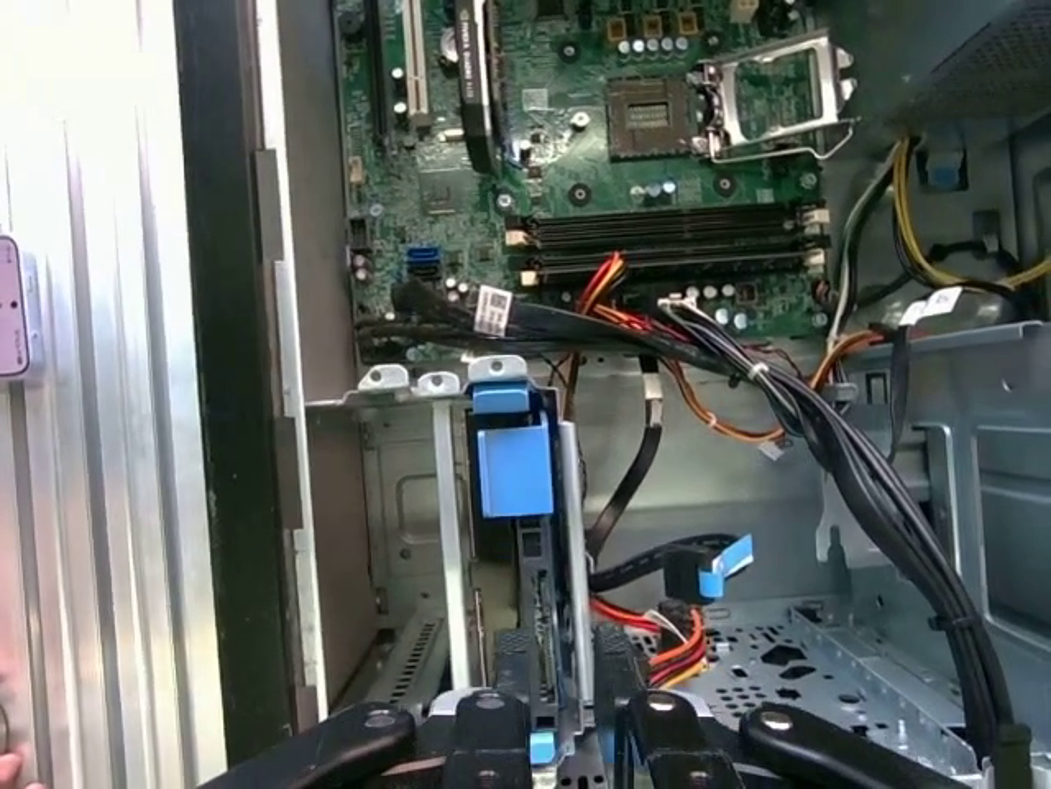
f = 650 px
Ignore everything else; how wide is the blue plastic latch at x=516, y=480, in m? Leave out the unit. 0.021
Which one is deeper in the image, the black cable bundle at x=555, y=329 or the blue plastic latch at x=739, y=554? black cable bundle
